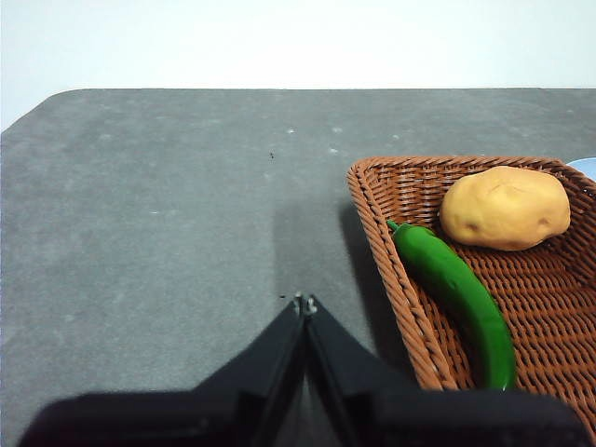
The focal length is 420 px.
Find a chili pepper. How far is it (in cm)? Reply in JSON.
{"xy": [440, 270], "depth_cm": 27.1}
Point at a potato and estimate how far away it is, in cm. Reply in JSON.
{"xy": [507, 209], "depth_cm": 30.0}
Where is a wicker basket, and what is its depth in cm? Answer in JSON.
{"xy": [543, 284], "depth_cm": 30.3}
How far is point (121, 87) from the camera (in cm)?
71.9
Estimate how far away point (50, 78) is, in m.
0.688
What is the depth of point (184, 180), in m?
0.449
